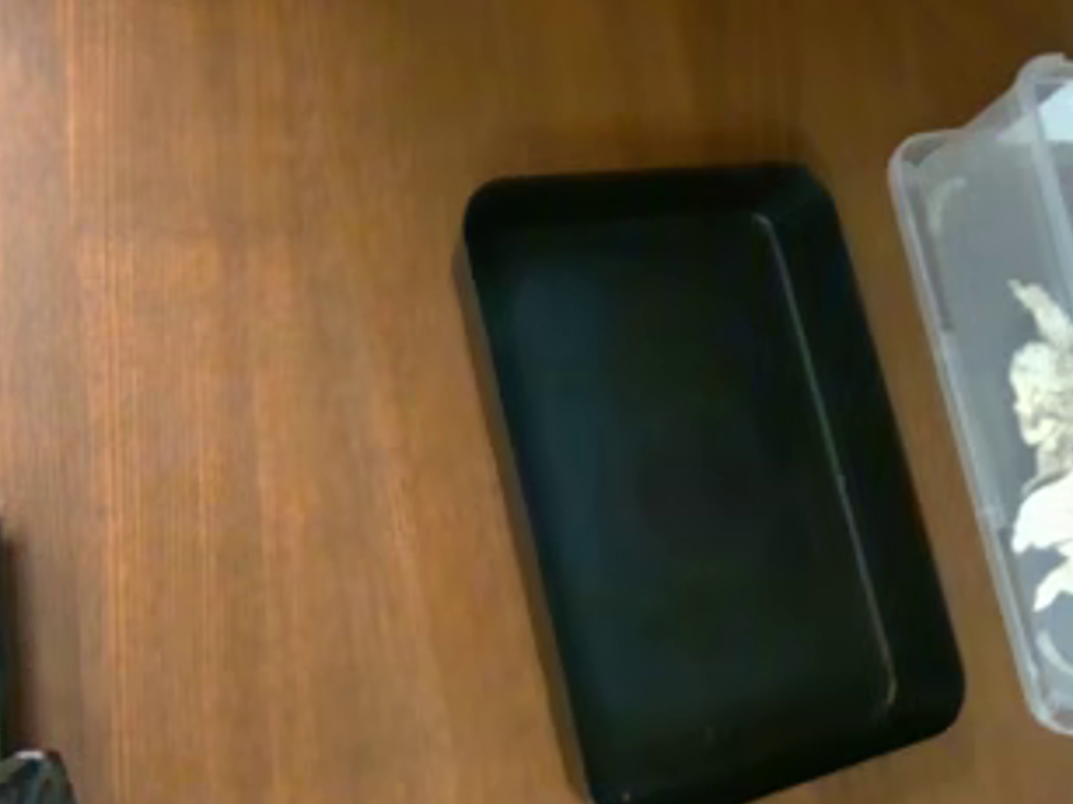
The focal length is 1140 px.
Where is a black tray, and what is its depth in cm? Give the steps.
Location: (721, 533)
Endpoints: (624, 177), (788, 785)
Apparent size = sqrt((788 - 624)^2 + (785 - 177)^2) = 630 px
Real size ≈ 28.3 cm
Depth = focal length * real size / apparent size = 1140 * 28.3 / 630 = 51.2 cm
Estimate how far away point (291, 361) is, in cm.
46.1
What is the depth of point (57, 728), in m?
0.397
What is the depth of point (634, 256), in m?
0.539
